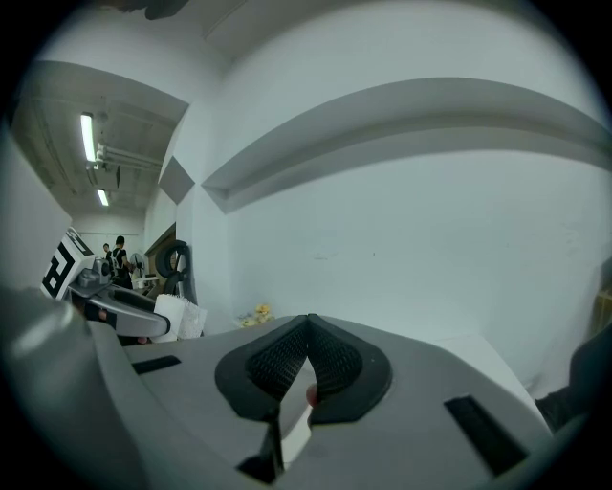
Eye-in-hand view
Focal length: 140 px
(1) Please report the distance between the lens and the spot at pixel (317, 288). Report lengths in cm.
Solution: The spot at pixel (317, 288) has a depth from the camera of 48.7 cm.
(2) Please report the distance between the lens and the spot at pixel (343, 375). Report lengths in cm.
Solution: The spot at pixel (343, 375) has a depth from the camera of 5.7 cm.
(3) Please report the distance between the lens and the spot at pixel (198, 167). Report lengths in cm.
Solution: The spot at pixel (198, 167) has a depth from the camera of 62.3 cm.
